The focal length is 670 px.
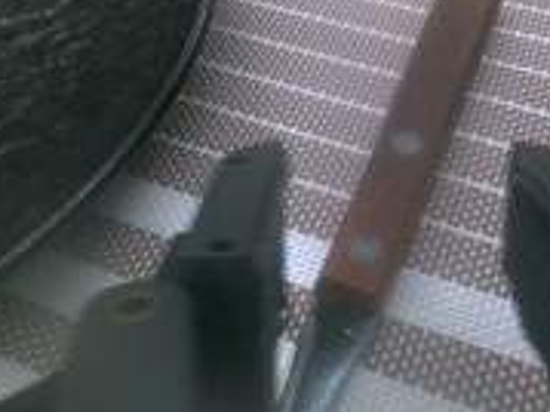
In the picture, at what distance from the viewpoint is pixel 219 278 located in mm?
74

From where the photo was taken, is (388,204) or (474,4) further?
(474,4)

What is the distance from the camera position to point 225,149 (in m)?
0.16

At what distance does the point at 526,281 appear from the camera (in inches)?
3.59

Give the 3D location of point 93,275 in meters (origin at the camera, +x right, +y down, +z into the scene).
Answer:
(-0.036, 0.014, 0.141)

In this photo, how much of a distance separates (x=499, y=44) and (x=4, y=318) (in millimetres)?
131

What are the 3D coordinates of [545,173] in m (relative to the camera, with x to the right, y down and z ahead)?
(0.037, -0.004, 0.088)

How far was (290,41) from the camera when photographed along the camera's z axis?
17.4 cm

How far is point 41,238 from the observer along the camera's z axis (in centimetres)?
11.9

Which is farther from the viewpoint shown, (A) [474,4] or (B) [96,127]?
(A) [474,4]

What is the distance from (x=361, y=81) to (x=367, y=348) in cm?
6.9

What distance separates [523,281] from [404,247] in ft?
0.13

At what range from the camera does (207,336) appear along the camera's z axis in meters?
0.08

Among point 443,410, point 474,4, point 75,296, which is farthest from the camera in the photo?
point 474,4

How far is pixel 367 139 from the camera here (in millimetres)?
154

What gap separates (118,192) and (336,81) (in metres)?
0.06

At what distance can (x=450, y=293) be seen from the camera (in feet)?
0.43

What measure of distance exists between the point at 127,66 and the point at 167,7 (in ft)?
0.06

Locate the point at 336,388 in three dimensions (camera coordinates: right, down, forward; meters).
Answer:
(0.011, 0.033, 0.122)

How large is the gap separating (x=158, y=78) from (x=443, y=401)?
8.3cm

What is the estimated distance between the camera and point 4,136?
14.5 cm

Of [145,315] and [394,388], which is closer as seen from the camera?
[145,315]

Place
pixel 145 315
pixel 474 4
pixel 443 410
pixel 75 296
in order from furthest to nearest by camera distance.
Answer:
pixel 474 4 > pixel 75 296 > pixel 443 410 > pixel 145 315
